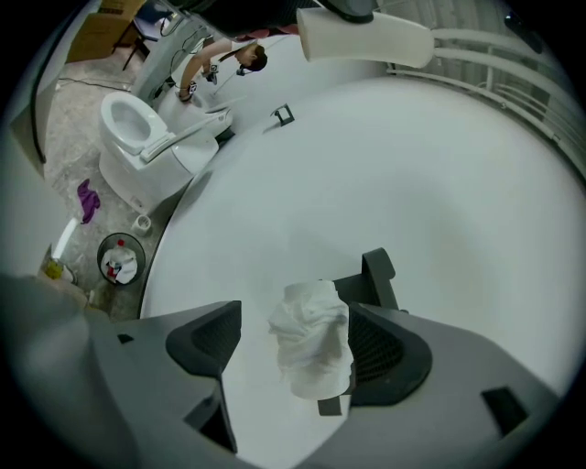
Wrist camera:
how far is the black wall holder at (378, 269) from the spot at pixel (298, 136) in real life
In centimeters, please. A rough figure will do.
62 centimeters

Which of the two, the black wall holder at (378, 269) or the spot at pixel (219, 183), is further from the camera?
the spot at pixel (219, 183)

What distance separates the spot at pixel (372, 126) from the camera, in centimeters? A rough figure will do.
37 centimeters

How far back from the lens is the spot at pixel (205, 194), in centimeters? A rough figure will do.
63 centimeters

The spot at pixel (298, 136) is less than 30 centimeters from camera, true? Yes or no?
no

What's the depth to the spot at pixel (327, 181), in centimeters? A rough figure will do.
31 centimeters

